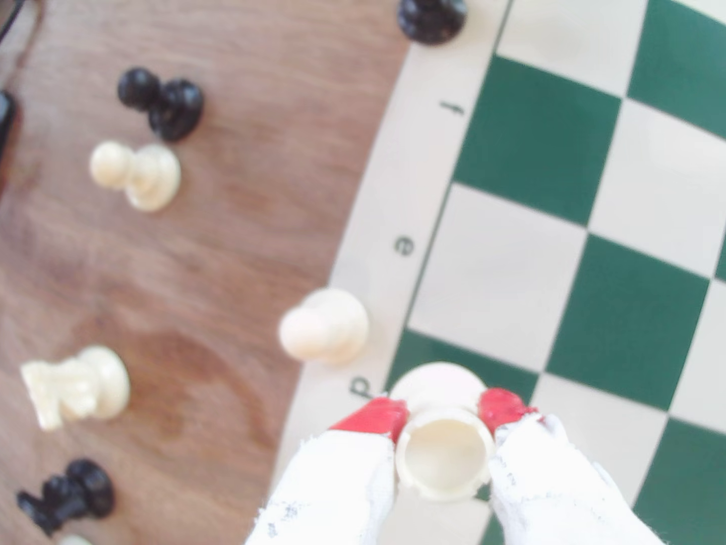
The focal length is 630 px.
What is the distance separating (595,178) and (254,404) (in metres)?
0.108

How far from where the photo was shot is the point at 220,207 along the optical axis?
0.552ft

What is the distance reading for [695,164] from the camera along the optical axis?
142 mm

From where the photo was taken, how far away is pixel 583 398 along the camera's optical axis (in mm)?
147

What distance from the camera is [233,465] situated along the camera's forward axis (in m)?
0.167

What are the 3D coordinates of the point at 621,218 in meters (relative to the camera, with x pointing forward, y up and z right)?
(0.146, 0.014, 0.065)

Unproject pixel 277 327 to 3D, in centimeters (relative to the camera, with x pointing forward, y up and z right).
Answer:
(16.4, -1.4, -2.3)

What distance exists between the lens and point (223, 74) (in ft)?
0.553

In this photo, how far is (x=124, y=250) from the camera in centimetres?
17.5

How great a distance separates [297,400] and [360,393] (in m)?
0.017

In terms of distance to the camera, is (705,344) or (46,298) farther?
(46,298)

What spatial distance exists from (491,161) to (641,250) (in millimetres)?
45

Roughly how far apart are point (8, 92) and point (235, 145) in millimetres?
108

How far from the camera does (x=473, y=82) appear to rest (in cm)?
15.4

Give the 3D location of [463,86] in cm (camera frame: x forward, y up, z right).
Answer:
(15.4, 4.9, 2.5)

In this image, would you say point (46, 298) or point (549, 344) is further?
point (46, 298)

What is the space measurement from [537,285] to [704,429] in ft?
0.202

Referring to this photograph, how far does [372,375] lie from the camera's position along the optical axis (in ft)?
0.520

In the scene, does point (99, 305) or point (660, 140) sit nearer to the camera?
point (660, 140)

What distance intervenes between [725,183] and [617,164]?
0.105ft

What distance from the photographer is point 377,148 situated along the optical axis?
0.521 feet
